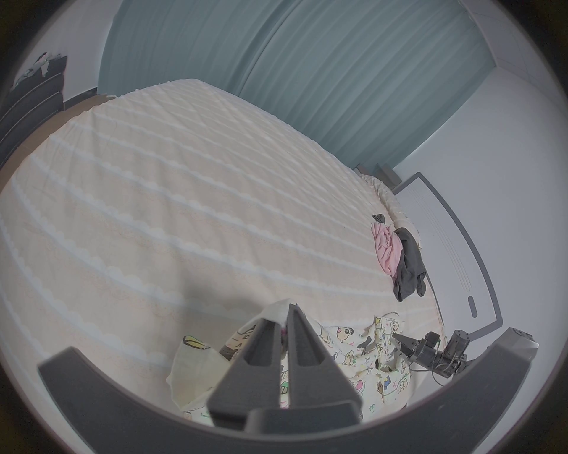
Can you tell how far the spot at (x=232, y=328) is from the camera? 7.0 inches.
I'd like to know the distance between the spot at (x=266, y=225) and the spot at (x=366, y=235). 18.1 inches.
Depth order question: does the spot at (x=266, y=225) come after the spot at (x=385, y=153) going away from the camera? Return a boolean. False
how far is the spot at (x=242, y=103) from the spot at (x=387, y=172) in real life 62.2 inches.
Figure out whether the spot at (x=387, y=172) or the spot at (x=366, y=235) is nearer the camera. The spot at (x=366, y=235).
Camera distance of the spot at (x=242, y=103)? 27.6 inches.
